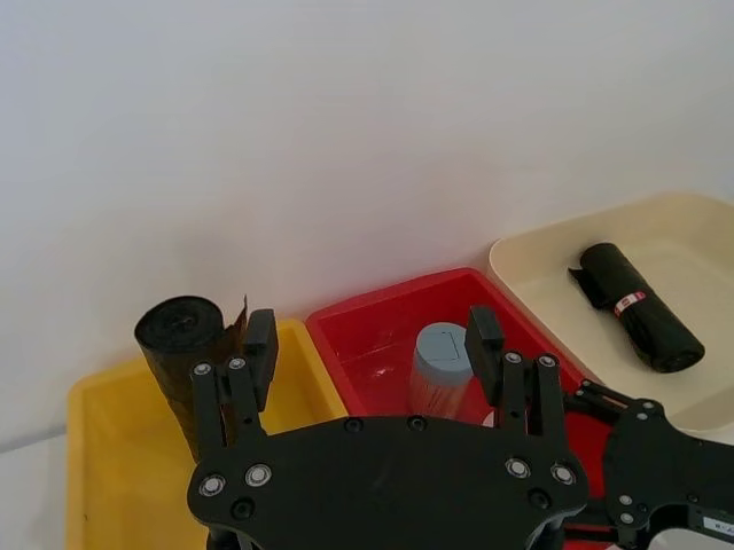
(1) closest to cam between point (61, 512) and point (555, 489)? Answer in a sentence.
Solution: The nearer one is point (555, 489).
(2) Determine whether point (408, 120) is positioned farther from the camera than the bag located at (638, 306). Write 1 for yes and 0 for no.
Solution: 0
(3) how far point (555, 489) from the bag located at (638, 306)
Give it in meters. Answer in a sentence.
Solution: It's about 0.465m.
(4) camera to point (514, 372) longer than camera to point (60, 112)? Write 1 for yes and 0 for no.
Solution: 0
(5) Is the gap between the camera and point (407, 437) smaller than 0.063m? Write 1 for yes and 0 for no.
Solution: 0
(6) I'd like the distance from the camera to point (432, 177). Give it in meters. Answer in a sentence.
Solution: I'd estimate 0.412m.
